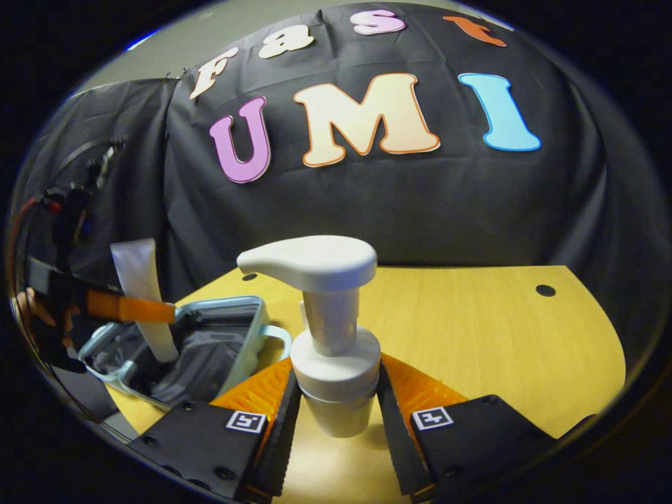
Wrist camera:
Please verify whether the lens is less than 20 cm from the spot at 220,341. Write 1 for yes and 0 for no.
0
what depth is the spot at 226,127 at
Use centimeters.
61.9 cm.
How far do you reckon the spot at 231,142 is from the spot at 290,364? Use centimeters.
80.8 cm.
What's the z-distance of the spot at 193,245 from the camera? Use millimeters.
895 mm.
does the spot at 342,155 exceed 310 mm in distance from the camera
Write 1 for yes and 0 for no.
1
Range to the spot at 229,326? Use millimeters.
429 mm.
